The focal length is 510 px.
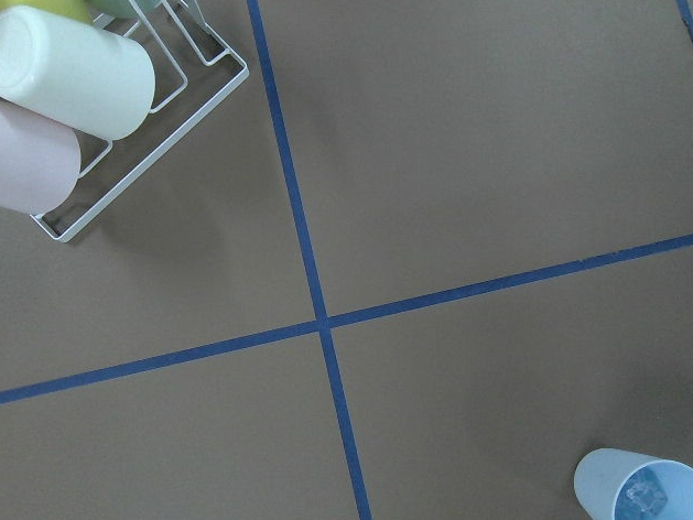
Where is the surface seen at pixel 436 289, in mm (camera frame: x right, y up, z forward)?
(79, -25, 447)

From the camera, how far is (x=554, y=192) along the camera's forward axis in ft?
1.51

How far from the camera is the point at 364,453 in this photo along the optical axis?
42.8 cm

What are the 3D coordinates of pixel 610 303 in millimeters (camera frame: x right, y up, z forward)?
(231, -38, 446)

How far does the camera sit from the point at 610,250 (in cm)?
45.3

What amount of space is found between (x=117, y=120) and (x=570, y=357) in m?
0.41

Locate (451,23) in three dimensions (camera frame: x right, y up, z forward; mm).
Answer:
(98, 221, 480)

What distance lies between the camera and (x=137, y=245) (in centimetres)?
44.8

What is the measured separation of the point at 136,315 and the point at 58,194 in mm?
123

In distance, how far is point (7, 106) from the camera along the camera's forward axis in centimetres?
32.5

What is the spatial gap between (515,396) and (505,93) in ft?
0.89

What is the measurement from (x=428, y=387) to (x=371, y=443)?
2.62 inches

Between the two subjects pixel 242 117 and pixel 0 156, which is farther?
pixel 242 117

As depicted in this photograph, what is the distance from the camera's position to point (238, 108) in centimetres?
46.6

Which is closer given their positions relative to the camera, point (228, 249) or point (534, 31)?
point (228, 249)

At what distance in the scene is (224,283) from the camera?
0.45 metres

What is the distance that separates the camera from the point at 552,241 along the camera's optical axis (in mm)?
453

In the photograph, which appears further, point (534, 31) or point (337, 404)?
point (534, 31)

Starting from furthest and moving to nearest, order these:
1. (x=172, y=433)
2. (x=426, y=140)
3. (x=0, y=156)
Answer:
(x=426, y=140) → (x=172, y=433) → (x=0, y=156)

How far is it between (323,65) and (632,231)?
0.32 meters

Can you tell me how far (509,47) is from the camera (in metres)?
0.48

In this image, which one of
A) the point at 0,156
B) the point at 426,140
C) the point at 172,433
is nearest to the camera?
the point at 0,156

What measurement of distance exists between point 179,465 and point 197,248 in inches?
7.19
